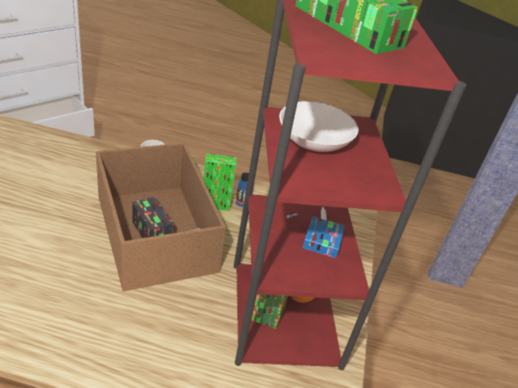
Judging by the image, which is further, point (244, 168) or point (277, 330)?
point (244, 168)

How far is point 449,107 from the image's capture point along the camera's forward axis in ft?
2.746

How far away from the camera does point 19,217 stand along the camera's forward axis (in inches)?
59.94

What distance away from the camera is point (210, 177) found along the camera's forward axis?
1.590m

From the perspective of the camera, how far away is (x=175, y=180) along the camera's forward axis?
1.695 meters

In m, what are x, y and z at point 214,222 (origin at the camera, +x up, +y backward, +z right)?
(-0.075, -1.419, -0.116)

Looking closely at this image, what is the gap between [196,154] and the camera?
2.940m

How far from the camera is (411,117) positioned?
3.006 meters

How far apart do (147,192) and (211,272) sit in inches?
14.87

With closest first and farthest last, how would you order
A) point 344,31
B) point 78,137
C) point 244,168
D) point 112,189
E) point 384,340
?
point 344,31 < point 112,189 < point 78,137 < point 384,340 < point 244,168

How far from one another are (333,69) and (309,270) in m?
0.506

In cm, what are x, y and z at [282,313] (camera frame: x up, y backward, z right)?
(-30.0, -135.9, 5.8)

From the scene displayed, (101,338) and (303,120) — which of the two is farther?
(101,338)

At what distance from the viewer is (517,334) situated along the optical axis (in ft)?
7.488

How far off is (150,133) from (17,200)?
4.927ft

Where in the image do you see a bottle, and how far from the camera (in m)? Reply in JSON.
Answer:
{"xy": [241, 189], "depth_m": 1.653}

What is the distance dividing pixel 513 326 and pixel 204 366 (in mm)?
1623

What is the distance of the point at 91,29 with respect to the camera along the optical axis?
3.946 meters
